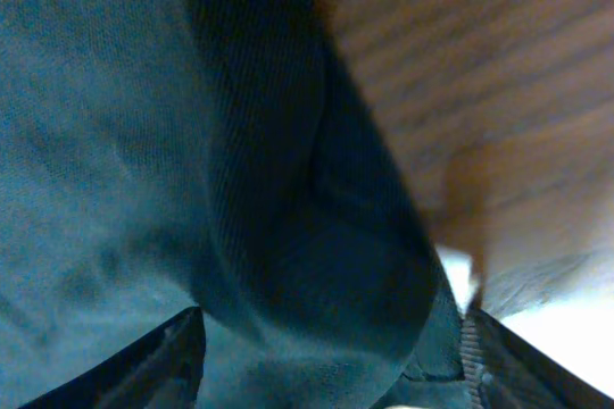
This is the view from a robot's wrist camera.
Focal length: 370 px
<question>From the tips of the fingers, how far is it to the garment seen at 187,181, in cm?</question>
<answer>5.5cm</answer>
